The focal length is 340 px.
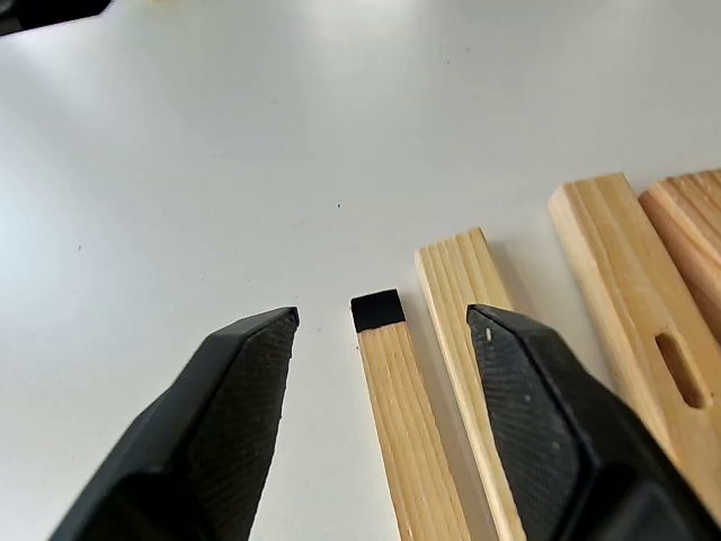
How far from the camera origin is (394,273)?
19.6 centimetres

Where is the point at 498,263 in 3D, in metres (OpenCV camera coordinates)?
(0.072, -0.017, 0.193)

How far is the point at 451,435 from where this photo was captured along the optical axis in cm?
14.7

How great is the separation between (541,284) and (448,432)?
9.5 centimetres

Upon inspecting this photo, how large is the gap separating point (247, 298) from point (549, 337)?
16.7 cm

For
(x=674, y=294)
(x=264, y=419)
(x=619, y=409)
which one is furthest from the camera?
(x=674, y=294)

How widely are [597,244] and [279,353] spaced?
0.17m

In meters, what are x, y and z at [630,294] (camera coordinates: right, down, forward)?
(0.120, 0.001, 0.159)

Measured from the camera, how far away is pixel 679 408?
13.4 centimetres

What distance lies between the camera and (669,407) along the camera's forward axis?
13.5 centimetres

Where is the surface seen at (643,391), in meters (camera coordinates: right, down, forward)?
(0.111, 0.040, 0.139)

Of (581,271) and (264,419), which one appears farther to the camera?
(581,271)

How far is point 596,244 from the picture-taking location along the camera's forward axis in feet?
0.57

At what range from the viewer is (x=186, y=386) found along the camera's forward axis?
6.1cm

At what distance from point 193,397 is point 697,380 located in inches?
7.25

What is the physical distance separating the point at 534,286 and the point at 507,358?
12.5 cm

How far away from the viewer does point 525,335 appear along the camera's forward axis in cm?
7.2

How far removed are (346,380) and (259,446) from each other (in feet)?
0.30

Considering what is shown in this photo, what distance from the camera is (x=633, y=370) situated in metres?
0.14

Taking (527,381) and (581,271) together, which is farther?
(581,271)

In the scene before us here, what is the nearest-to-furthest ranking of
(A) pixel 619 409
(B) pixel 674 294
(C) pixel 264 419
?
(A) pixel 619 409, (C) pixel 264 419, (B) pixel 674 294

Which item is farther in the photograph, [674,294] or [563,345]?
[674,294]

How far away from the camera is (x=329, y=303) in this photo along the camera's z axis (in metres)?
0.19
